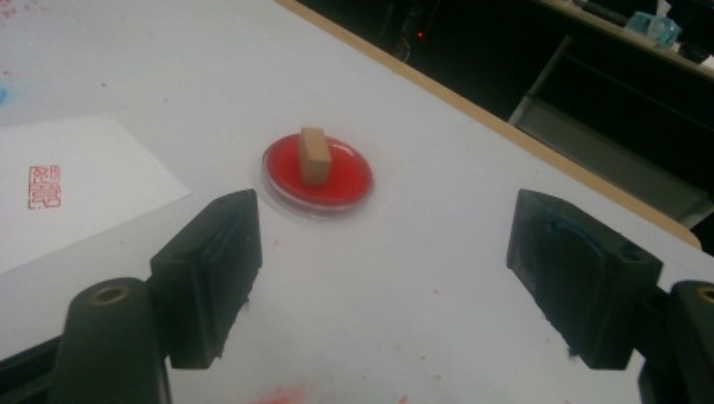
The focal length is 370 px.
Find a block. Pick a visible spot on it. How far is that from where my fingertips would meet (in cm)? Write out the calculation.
Where the fingertips would meet: at (385, 223), depth ≈ 11.2 cm
Block: at (314, 155), depth ≈ 22.7 cm
Ahead = object depth - fingertip depth = 22.7 - 11.2 = 11.5 cm
Right of the fingertips ≈ -3.5 cm
Down from the fingertips ≈ -3.5 cm
Straight-line distance = sqrt(ahead^2 + right^2 + down^2) = sqrt(11.5^2 + (-3.5)^2 + (-3.5)^2) = 12.5 cm
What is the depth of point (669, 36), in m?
1.001
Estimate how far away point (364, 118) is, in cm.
35.8
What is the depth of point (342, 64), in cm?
44.2
